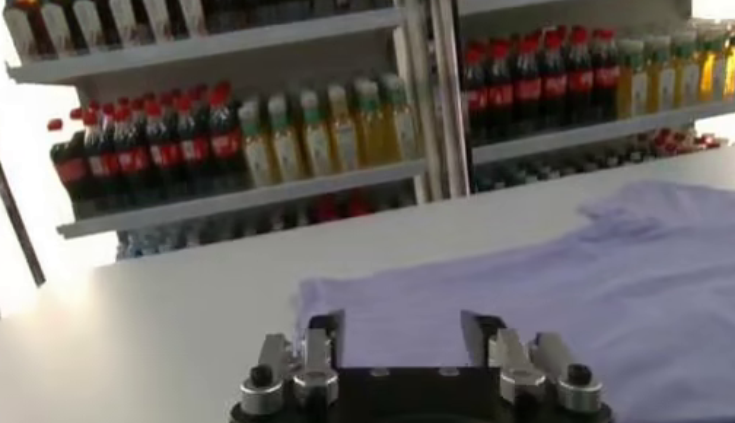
Of the two, the spot at pixel <702, 15> and the shirt @ <608, 282>, the farther is the spot at pixel <702, 15>.
Of the two, the spot at pixel <298, 118> and the spot at pixel <651, 183>, the farther is the spot at pixel <298, 118>.
Of the two, the spot at pixel <203, 334> and the spot at pixel <404, 115>, the farther is the spot at pixel <404, 115>.
Looking through the camera, the spot at pixel <430, 152> is about 1164 mm away.
